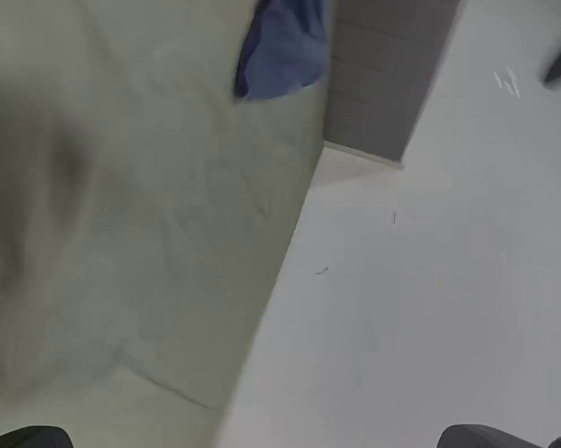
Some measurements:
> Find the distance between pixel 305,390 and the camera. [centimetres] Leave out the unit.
107.9
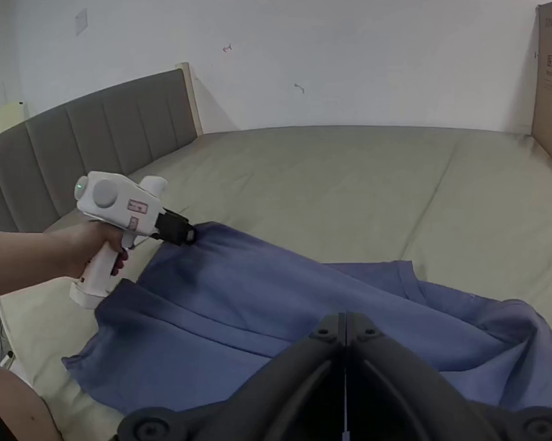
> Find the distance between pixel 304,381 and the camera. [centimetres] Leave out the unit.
7.2
